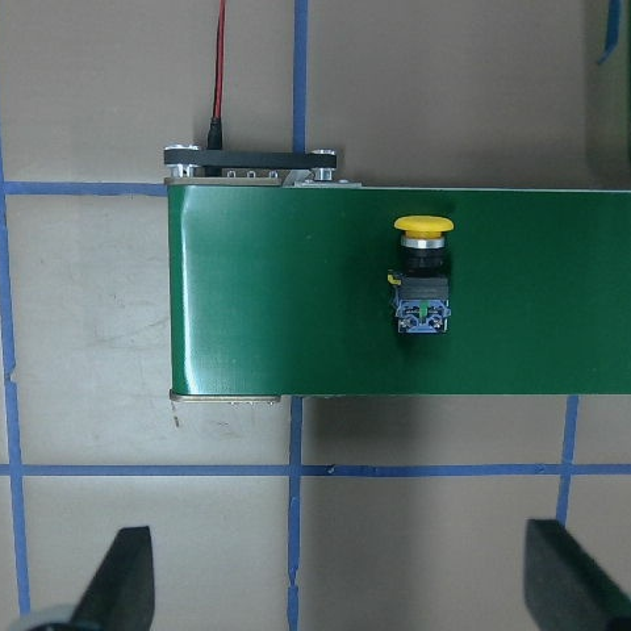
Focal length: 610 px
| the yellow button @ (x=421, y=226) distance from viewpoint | 419 mm |
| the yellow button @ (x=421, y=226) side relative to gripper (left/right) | Right |
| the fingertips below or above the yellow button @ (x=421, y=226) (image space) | Below |
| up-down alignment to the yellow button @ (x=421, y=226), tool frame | Up: 90 mm |
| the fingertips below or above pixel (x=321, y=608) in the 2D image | Above |
